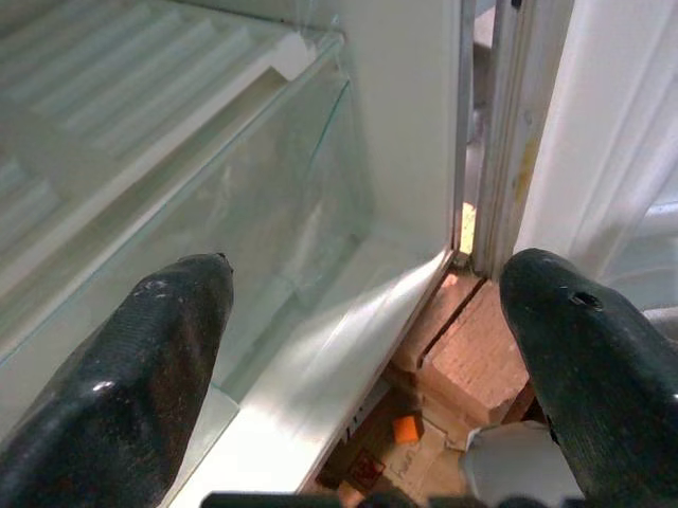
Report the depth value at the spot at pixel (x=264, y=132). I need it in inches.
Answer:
approximately 10.9 in
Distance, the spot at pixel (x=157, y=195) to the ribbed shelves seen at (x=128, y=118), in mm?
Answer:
approximately 46 mm
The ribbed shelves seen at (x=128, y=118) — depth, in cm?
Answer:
approximately 23.3 cm
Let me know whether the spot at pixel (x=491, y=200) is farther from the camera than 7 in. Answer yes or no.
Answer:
yes
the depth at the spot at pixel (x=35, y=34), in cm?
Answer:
approximately 29.6 cm
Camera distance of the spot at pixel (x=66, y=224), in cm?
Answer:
approximately 19.3 cm
